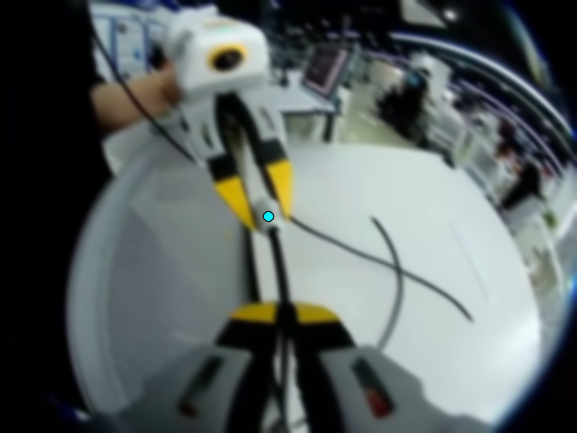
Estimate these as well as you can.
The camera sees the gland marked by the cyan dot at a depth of 14 centimetres.
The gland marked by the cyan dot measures 2 centimetres across.
